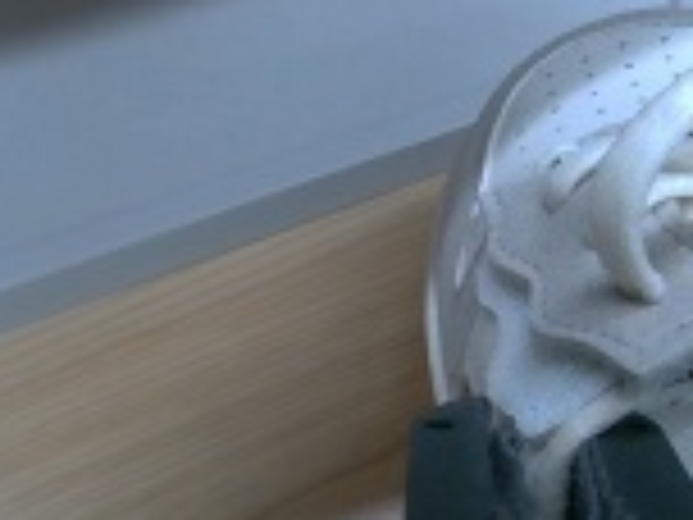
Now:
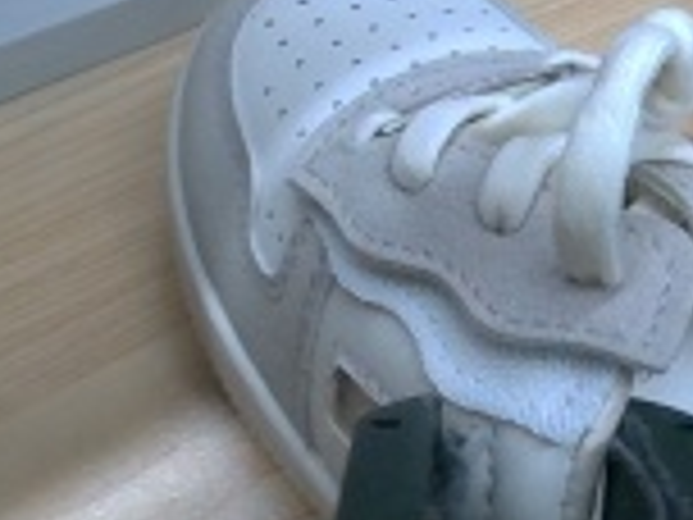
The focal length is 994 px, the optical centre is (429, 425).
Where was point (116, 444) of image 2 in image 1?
hidden
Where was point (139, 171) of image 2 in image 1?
hidden
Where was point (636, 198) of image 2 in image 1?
moved
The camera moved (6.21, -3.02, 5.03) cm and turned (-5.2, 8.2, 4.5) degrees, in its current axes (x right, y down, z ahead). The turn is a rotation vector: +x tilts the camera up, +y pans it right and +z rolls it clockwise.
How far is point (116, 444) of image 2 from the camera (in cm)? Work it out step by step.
Same point in image 1: hidden, so can't triangulate
Depth by eye ≈ 15.8 cm
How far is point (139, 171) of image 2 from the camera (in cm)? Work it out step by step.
Same point in image 1: hidden, so can't triangulate
Depth by eye ≈ 17.8 cm
